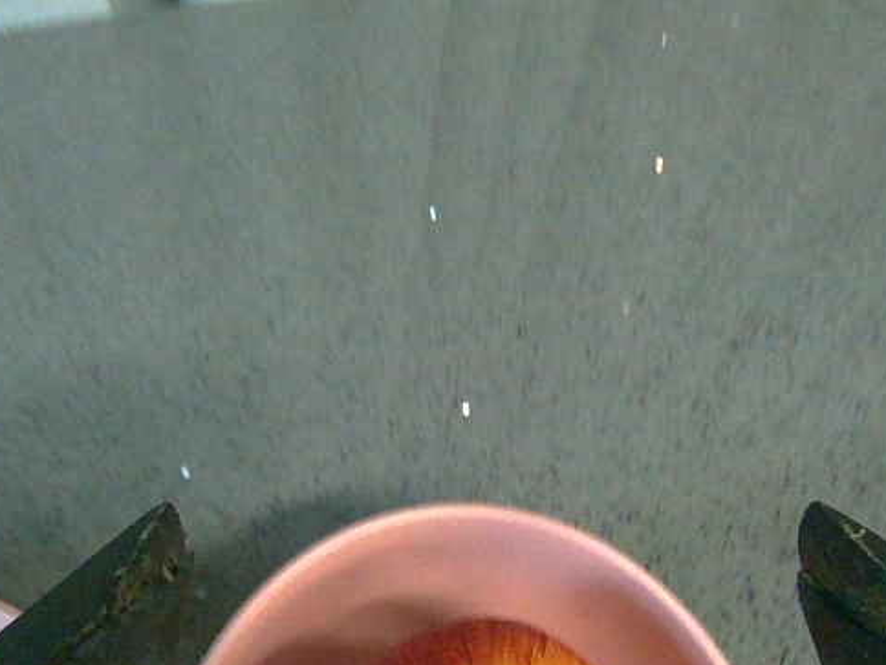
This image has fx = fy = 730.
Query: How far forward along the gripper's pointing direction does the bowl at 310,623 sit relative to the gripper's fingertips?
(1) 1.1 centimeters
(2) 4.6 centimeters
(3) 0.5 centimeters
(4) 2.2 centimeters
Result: (2) 4.6 centimeters
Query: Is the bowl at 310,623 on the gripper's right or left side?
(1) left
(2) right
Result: (1) left
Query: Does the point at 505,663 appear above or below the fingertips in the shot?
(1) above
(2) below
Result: (2) below
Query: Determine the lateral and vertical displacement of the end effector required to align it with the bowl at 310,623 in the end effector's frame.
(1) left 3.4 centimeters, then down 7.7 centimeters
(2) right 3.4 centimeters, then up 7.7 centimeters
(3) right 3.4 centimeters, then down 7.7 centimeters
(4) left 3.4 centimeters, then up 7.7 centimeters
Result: (1) left 3.4 centimeters, then down 7.7 centimeters
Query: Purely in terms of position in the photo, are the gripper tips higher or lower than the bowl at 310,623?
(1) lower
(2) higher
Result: (2) higher
